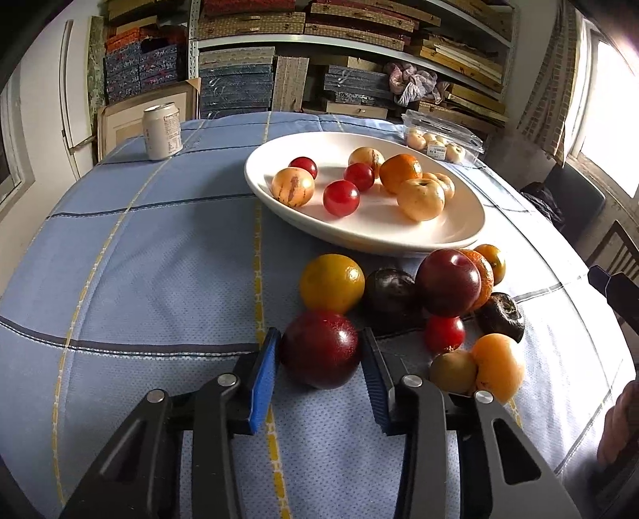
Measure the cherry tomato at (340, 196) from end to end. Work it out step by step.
Actual size: about 3.0 cm
Edges: (333, 182), (349, 214)
Size in pixels = sqrt((349 - 333)^2 + (214 - 182)^2) = 36 px
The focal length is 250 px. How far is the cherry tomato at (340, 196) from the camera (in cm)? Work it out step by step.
Distance = focal length * actual size / size in pixels = 250 * 3.0 / 36 = 20.8 cm
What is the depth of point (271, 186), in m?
0.210
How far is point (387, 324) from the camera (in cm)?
14.1
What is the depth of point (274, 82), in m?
0.982
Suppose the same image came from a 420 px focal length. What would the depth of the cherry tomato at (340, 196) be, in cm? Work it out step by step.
Distance = focal length * actual size / size in pixels = 420 * 3.0 / 36 = 35.0 cm
